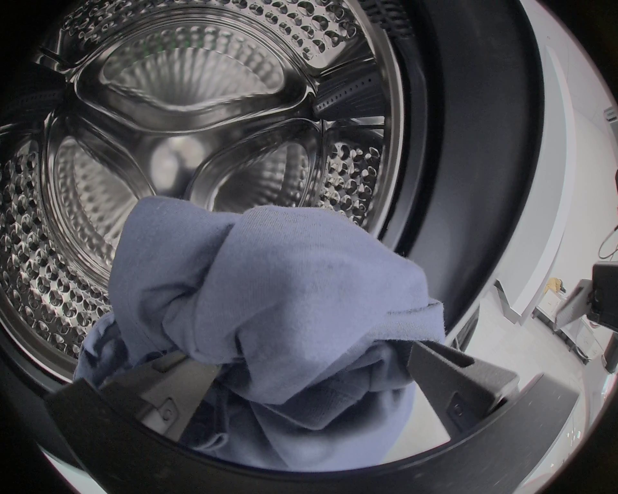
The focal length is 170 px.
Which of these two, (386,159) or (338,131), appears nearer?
(386,159)

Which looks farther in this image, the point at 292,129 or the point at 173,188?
the point at 292,129

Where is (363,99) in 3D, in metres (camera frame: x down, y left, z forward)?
(-0.169, -0.063, 0.148)

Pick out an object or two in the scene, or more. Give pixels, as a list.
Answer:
- perforated steel drum [192, 97]

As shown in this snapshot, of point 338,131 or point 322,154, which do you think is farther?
point 322,154

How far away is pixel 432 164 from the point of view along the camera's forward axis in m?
0.074

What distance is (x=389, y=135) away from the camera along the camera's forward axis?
8.7 cm

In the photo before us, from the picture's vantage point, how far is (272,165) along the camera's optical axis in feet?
0.877

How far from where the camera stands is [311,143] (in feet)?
0.903

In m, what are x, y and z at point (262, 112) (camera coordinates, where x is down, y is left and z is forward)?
(-0.202, 0.069, 0.205)

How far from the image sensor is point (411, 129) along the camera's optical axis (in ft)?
0.241

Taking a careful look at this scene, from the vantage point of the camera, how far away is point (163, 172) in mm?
175

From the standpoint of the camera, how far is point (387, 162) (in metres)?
0.097

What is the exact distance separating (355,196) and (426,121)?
0.182 meters

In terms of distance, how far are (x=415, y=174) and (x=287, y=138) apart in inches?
9.33

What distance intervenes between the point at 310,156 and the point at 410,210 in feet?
0.838

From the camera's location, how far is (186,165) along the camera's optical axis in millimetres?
187

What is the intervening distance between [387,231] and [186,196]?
0.256 m
